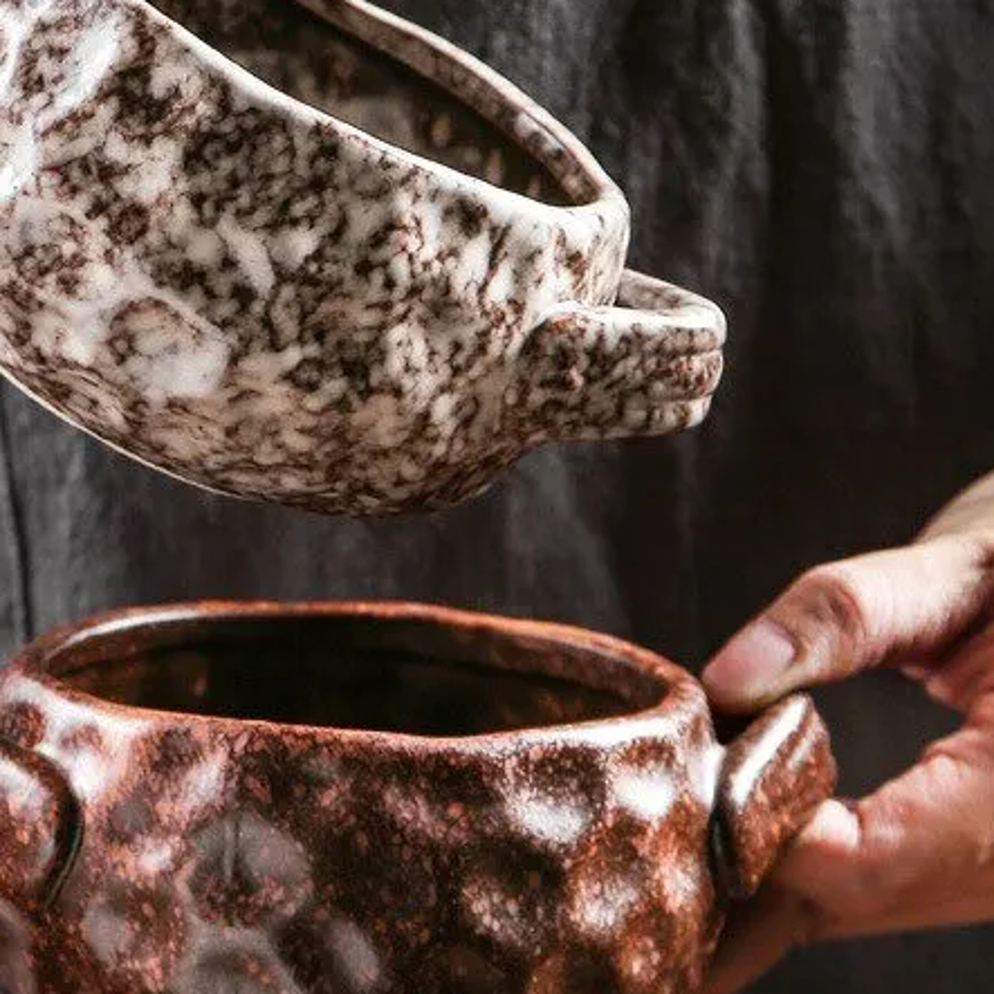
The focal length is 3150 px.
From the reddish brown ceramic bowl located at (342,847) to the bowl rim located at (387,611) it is 9.9 cm.
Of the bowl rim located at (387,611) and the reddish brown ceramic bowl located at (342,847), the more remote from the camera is the bowl rim.
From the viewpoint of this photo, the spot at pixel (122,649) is 61.6 cm away.
